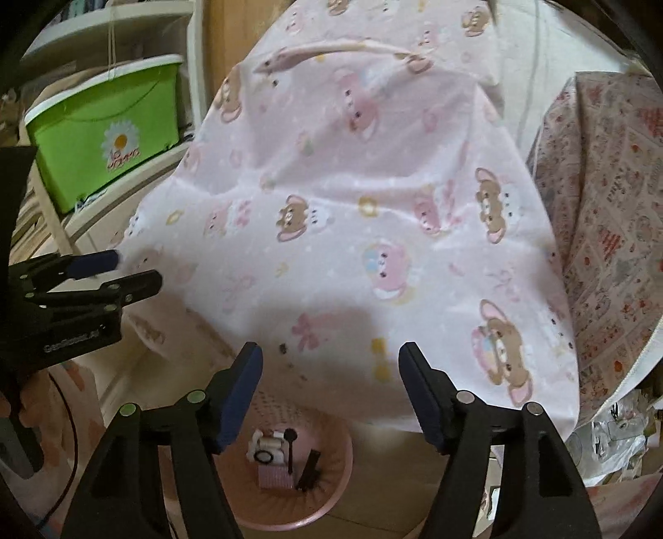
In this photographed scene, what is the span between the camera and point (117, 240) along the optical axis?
0.266 m

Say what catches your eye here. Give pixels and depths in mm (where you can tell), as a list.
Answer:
- black spoon [290,438]: 467 mm
- pink basket [332,496]: 239 mm
- black clip [310,467]: 429 mm
- bear-print cloth [352,207]: 312 mm
- green bin [112,137]
- pink box [276,477]: 392 mm

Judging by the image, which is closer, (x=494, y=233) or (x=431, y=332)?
(x=431, y=332)

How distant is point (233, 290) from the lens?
0.692 ft

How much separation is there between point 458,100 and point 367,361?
27.9cm

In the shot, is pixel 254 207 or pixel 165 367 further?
pixel 165 367

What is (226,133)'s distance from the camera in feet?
0.960

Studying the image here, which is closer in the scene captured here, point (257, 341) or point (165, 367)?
point (257, 341)

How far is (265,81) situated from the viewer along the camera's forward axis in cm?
23.5

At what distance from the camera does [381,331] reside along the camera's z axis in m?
0.184

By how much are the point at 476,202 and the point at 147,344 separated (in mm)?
580

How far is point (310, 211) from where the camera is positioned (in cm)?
30.6

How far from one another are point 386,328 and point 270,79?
30.9 centimetres

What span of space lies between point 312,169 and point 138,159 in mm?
509

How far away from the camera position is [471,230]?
0.894 ft

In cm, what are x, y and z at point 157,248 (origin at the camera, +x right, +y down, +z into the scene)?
(-21.0, -3.7, 25.4)

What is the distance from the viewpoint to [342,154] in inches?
10.82

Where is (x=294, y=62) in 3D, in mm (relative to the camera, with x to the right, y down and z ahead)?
(-43, -256, 216)
